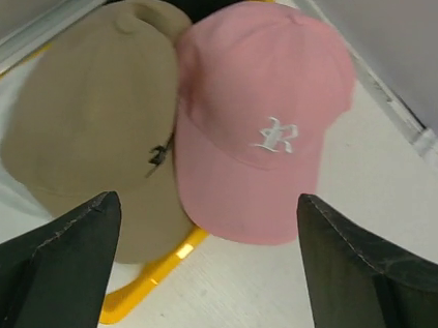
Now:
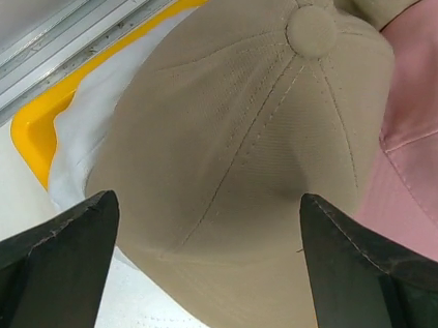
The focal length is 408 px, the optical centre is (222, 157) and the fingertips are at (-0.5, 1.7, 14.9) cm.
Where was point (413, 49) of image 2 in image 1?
[187, 52]
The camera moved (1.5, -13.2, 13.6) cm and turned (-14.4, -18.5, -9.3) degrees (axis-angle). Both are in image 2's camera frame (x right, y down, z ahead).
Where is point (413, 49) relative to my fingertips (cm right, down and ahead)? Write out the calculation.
Same point in image 1: (187, 52)
Lens distortion: small
With the camera's turn undone = (187, 52) rotated by (14.4, 18.5, 9.3) degrees = (354, -67)
Parallax in y = -67 − 49 = -116 px
Pixels from centre = -67 − 157 = -224 px
Depth = (focal length × move down − pixels from centre × move ahead) / parallax = (408 × (-13.2) − (-224) × 13.6) / (-116) = (-5385.6 − (-3046.4)) / (-116) = -2339.2 / (-116) = 20.2 cm
Right of the camera ≈ 9.6 cm
Down from the camera ≈ -5.4 cm
From the fingertips = (right, down, depth) − fingertips = (9.6, -5.4, 20.2) − (-0.5, 1.7, 14.9) = (10.1, -7.1, 5.3) cm
Between the fingers? no
